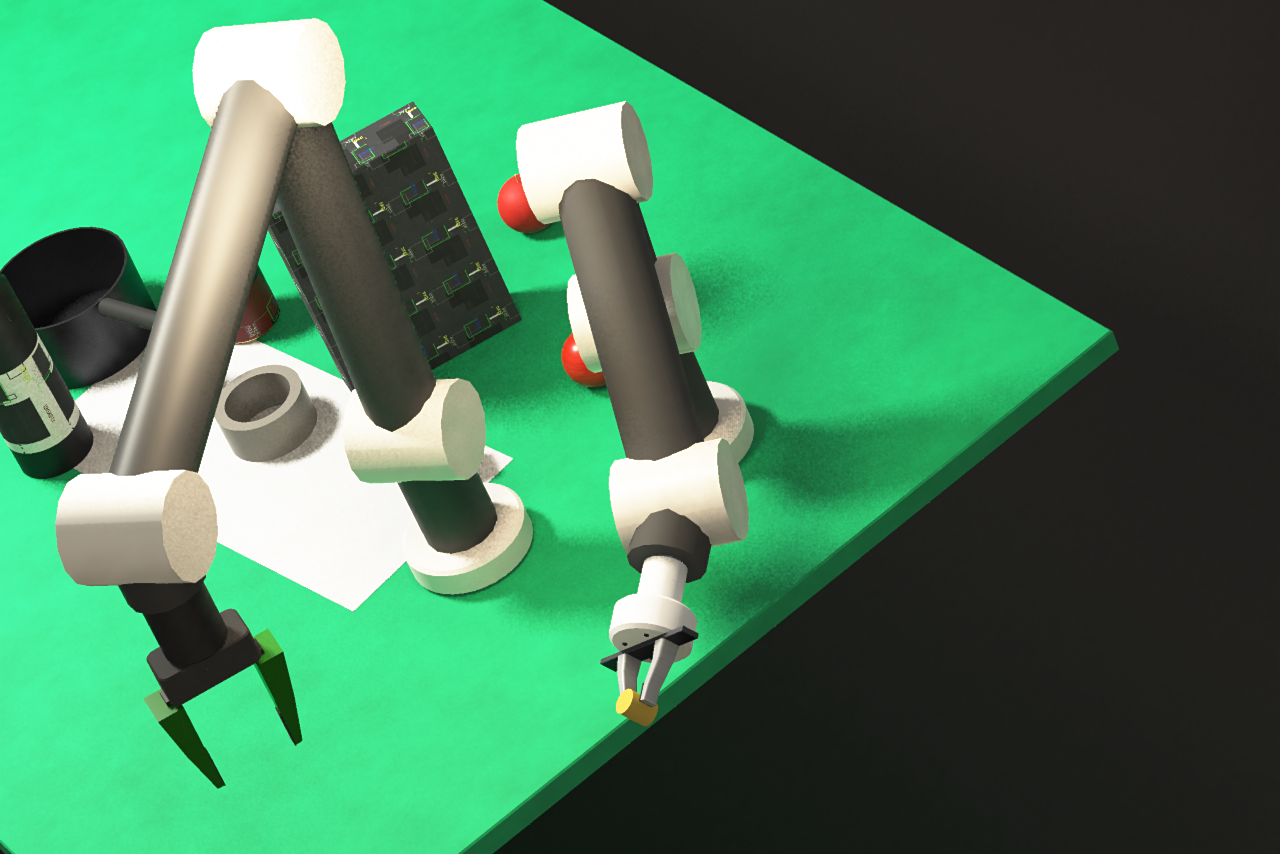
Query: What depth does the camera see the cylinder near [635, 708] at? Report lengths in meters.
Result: Around 4.42 meters.
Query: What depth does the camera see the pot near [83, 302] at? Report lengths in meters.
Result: Around 5.38 meters.
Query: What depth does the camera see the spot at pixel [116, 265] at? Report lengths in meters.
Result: Around 5.35 meters.
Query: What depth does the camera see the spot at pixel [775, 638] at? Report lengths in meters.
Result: Around 5.65 meters.
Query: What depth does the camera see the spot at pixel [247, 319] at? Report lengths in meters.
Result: Around 5.20 meters.
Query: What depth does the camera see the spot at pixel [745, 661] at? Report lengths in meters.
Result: Around 5.64 meters.
